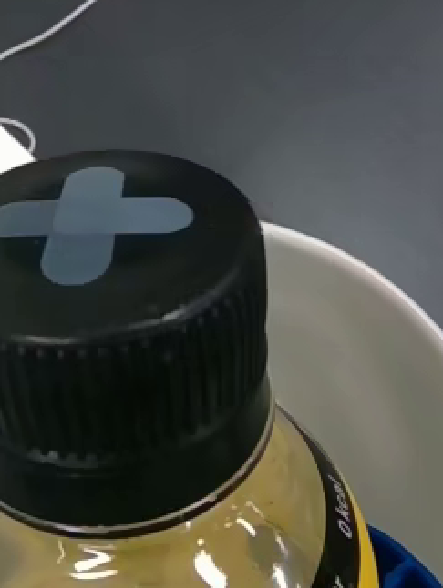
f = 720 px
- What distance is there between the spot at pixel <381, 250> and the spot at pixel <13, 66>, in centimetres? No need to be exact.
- Just about 75 cm.
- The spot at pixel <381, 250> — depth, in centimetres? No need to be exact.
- Somewhere near 124 cm.
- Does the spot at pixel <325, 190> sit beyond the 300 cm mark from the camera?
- no
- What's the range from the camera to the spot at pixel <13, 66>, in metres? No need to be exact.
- It's 1.32 m away.
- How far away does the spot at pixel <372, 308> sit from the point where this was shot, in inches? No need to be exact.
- Estimated at 11 in.
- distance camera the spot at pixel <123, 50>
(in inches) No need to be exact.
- I'd estimate 52 in.
